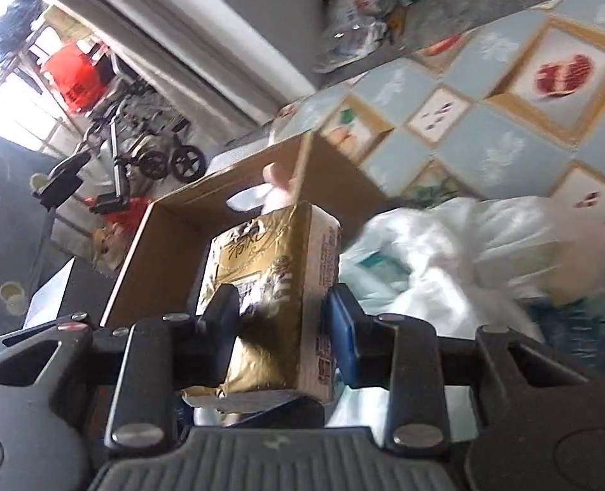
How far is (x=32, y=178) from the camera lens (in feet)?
7.812

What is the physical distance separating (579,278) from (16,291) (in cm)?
264.8

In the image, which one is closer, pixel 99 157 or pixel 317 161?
pixel 317 161

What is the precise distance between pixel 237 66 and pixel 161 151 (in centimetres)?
72.8

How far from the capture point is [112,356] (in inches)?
3.35

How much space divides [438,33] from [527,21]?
3.626 ft

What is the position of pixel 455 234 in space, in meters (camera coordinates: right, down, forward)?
(0.096, -0.005, 0.291)

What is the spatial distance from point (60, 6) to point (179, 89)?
0.619m

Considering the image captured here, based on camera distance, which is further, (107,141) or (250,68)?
(107,141)

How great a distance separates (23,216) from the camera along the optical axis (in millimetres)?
2327

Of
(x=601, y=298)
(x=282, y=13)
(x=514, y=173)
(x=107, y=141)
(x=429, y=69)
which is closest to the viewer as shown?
(x=601, y=298)

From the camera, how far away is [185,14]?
1.621m

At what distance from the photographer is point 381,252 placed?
317 mm

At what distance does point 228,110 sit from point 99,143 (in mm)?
715

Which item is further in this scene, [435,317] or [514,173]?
[514,173]

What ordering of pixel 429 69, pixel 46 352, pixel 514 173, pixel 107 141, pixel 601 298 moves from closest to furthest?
pixel 46 352 < pixel 601 298 < pixel 514 173 < pixel 429 69 < pixel 107 141

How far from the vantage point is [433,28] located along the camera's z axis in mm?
1480

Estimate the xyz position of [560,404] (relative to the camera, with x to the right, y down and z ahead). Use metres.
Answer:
(0.039, 0.026, 0.063)

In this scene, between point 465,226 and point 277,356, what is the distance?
211 mm

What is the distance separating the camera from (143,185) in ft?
8.140

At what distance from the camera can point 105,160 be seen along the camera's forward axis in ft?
7.389

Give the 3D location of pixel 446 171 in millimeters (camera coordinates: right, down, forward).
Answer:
(142, -71, 451)

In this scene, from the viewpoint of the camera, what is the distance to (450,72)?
0.512 m
